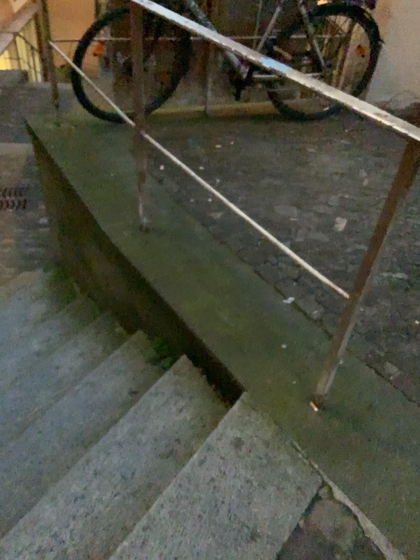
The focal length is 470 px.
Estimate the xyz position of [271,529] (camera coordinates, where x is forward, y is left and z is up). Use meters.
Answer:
(1.19, -0.16, -0.65)

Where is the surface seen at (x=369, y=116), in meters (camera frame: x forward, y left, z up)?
(0.97, -0.33, 0.33)

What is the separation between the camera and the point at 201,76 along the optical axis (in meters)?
2.87

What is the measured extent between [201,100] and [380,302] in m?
1.81

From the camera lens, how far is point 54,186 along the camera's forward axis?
9.24ft

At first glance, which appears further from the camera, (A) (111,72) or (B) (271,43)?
(B) (271,43)

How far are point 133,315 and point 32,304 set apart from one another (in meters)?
1.16

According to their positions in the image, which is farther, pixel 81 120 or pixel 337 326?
pixel 81 120

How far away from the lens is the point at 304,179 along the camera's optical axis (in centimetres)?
250

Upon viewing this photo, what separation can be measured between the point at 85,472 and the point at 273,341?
2.46ft

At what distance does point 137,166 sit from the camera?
2434 mm

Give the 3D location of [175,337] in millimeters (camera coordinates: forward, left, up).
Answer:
(1919, 139, -256)

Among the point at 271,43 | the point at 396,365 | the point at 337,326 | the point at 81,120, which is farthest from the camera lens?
the point at 81,120

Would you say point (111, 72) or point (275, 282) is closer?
point (275, 282)

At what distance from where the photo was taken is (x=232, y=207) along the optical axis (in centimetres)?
146

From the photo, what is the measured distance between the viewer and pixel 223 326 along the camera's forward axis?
170 cm

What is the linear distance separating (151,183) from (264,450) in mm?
1398

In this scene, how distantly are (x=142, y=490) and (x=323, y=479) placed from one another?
1.78 feet

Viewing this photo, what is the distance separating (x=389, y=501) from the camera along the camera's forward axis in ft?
4.10

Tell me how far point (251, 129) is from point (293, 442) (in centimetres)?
208

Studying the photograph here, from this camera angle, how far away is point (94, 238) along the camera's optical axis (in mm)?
2443

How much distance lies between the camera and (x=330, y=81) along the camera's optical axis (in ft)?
9.40

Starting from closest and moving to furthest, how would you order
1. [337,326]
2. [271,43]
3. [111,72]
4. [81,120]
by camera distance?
[337,326], [111,72], [271,43], [81,120]
